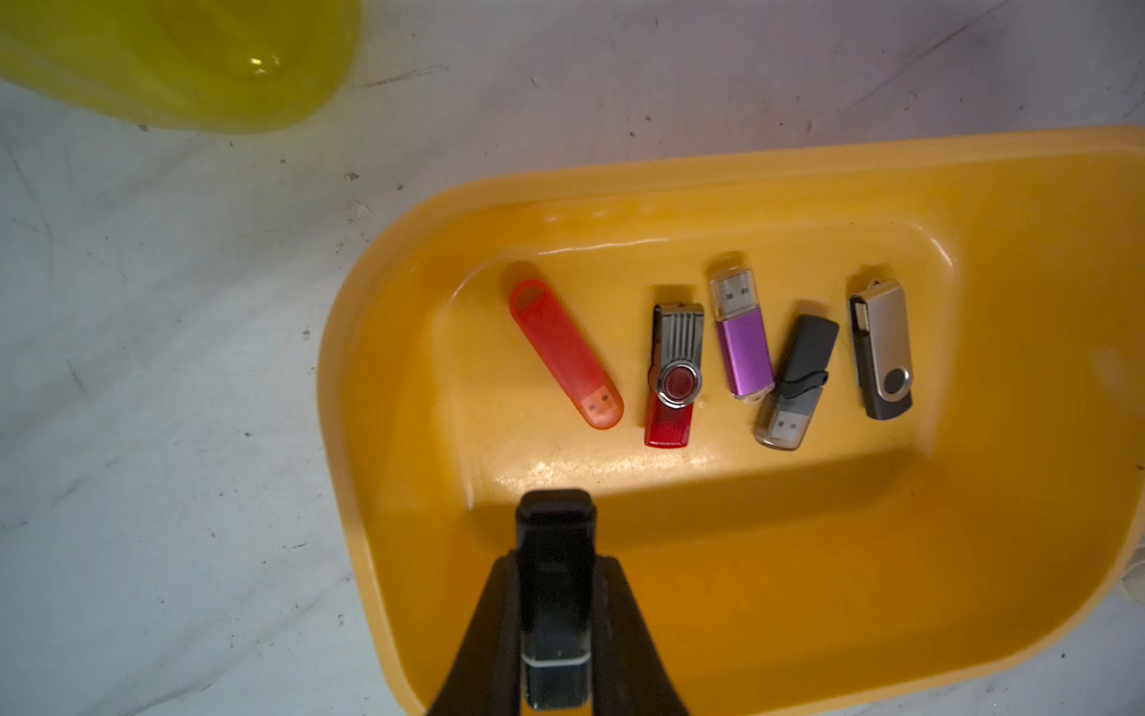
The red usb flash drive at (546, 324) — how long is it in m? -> 0.064 meters, roughly.
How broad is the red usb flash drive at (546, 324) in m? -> 0.017 meters
